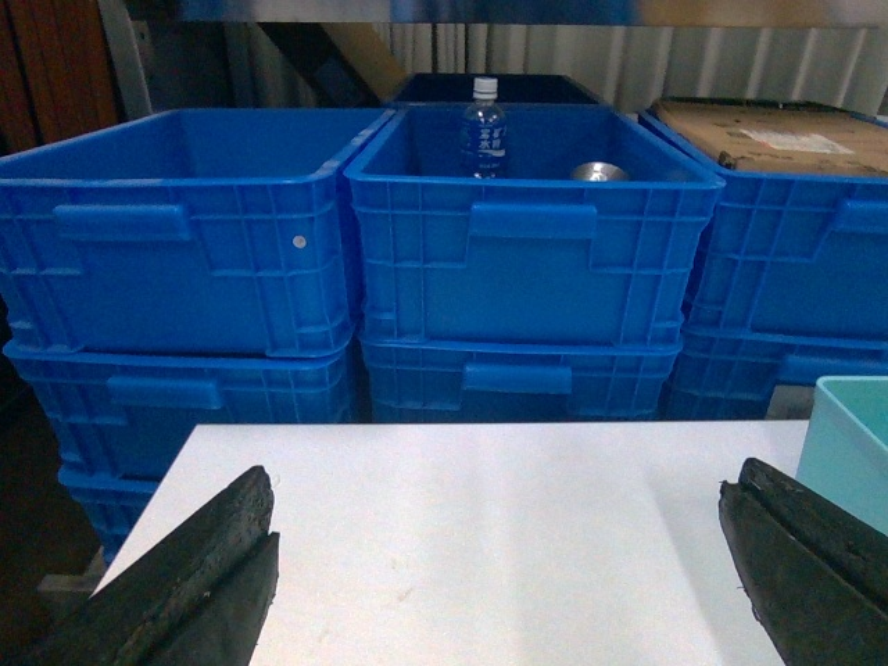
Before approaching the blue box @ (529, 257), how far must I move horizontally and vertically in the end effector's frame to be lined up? 5.6 centimetres to the right, then 11.1 centimetres down
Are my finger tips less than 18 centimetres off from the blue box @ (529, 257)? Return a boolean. False
